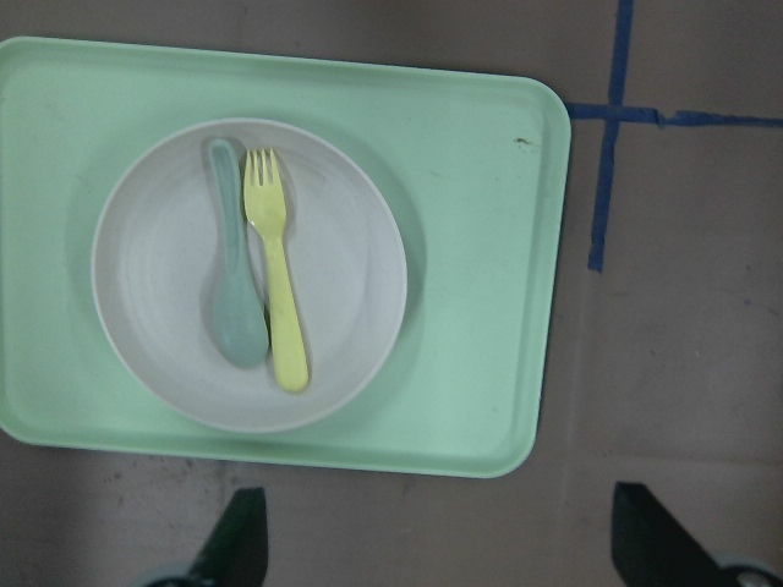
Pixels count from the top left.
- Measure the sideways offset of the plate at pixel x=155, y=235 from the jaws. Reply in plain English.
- Seen from the wrist camera, the plate is offset from the fingertips by 17.0 centimeters left.
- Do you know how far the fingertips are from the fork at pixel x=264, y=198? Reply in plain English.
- The fork lies roughly 24.9 centimeters from the fingertips.
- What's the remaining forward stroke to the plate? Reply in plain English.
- The forward offset of the plate from the gripper's fingertips along the gripper's axis is 22.0 centimeters.
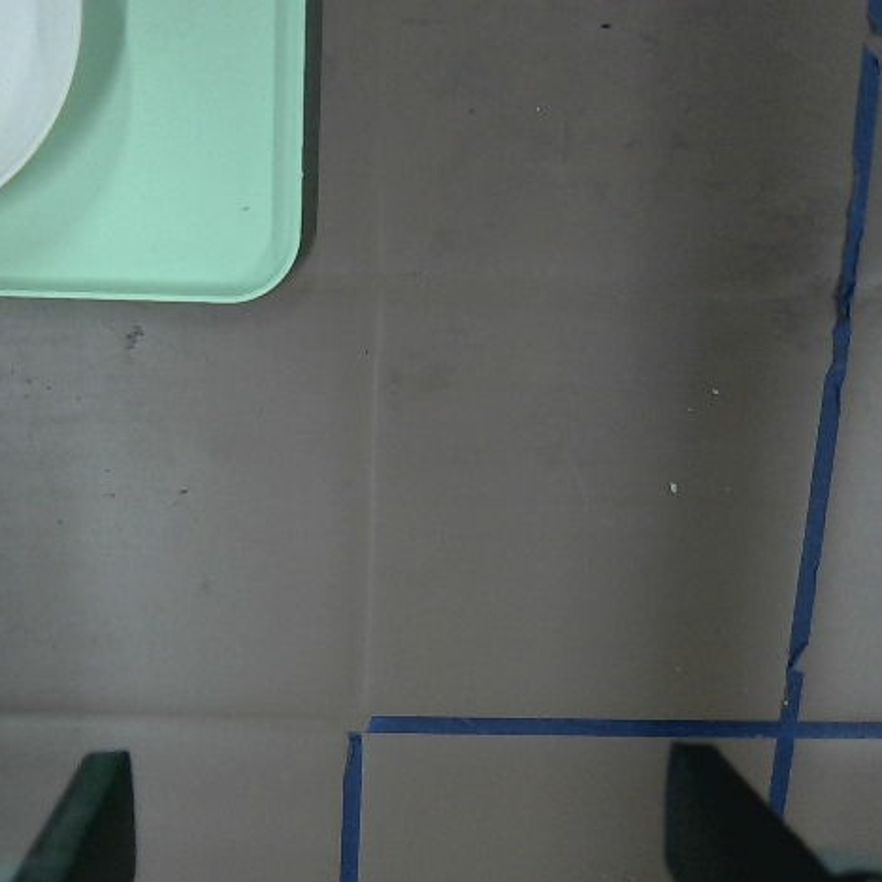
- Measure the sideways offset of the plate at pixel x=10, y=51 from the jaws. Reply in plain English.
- Seen from the wrist camera, the plate at pixel x=10, y=51 is offset from the fingertips by 16.2 centimeters left.
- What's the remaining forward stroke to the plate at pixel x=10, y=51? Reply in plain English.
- The forward offset of the plate at pixel x=10, y=51 from the gripper's fingertips along the gripper's axis is 26.7 centimeters.
